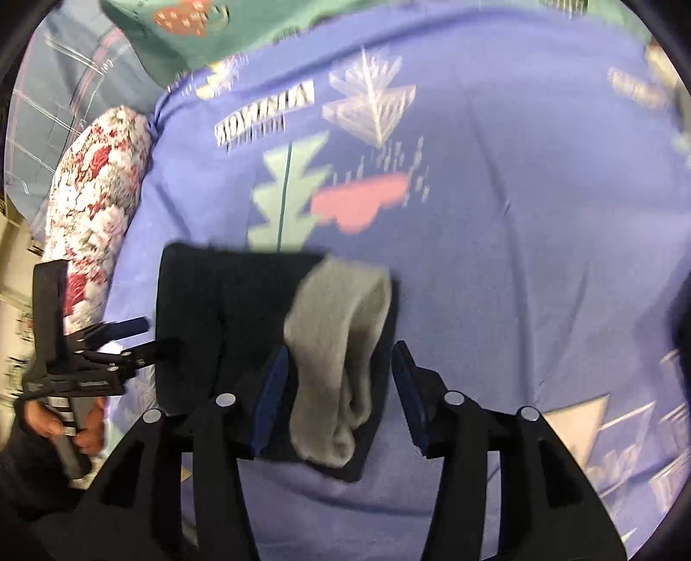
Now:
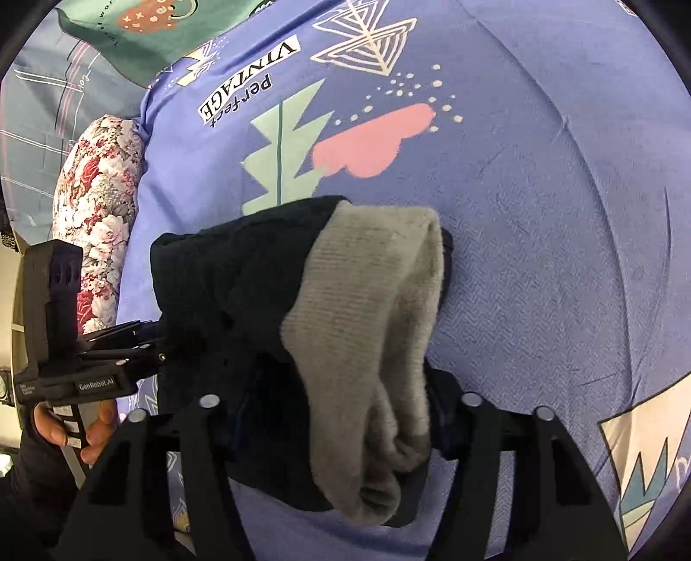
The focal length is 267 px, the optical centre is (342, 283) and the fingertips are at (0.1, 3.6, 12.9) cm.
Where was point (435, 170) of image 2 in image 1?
[401, 233]
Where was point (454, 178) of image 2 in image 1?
[413, 240]
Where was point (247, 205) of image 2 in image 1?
[252, 233]
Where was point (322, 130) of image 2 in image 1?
[322, 180]
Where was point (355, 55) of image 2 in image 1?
[358, 114]
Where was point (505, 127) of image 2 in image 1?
[461, 206]
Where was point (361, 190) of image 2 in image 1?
[345, 239]
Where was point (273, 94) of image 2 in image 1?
[285, 136]
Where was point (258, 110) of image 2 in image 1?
[270, 146]
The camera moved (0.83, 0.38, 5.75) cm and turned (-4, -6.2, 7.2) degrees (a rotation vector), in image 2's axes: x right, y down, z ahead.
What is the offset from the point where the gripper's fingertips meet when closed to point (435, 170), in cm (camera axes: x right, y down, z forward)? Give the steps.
In image 1: (401, 233)
Lens distortion: too large to triangulate
Depth ≈ 13.0 cm
Right of the camera ≈ 5.1 cm
Down from the camera ≈ -6.1 cm
Offset = (right, down, depth) − fingertips = (5.1, -6.1, 13.0) − (0.1, 3.6, 12.9) = (5.0, -9.7, 0.1) cm
Between the fingers? no
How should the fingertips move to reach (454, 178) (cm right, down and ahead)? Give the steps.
In image 1: (413, 240)
Lens distortion: too large to triangulate
Depth ≈ 12.4 cm
Right of the camera ≈ 5.9 cm
Down from the camera ≈ -5.5 cm
Offset = (right, down, depth) − fingertips = (5.9, -5.5, 12.4) − (0.1, 3.6, 12.9) = (5.8, -9.1, -0.5) cm
Between the fingers? no
